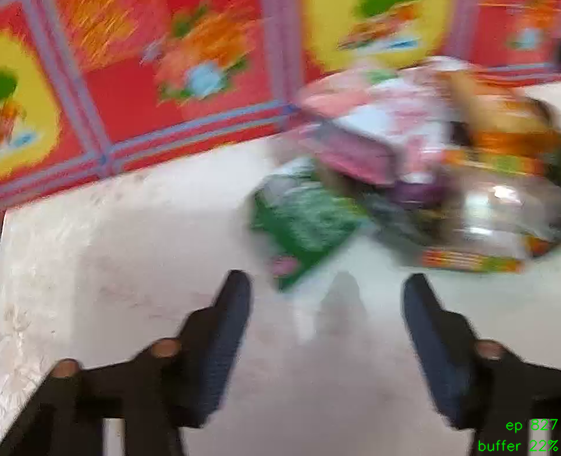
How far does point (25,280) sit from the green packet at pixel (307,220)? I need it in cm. around 19.1 cm
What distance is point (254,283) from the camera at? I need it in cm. around 17.9 cm
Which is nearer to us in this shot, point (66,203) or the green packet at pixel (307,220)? the green packet at pixel (307,220)
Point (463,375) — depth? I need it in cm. around 6.8 cm
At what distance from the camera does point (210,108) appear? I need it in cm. around 23.6 cm
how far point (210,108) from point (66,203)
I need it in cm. around 12.7 cm
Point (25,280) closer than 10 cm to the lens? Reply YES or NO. NO
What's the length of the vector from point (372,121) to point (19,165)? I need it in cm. around 25.7 cm
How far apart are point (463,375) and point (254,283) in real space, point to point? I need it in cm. around 12.4 cm
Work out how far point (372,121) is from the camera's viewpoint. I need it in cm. around 15.9 cm
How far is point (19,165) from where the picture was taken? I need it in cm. around 22.2 cm
